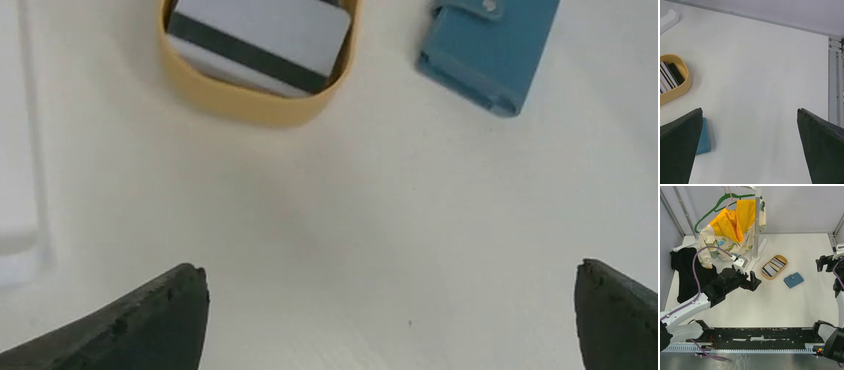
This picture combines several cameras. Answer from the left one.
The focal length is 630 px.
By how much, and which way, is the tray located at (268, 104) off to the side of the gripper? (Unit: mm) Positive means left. 63
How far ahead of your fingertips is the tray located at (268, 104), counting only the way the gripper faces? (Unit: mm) 160
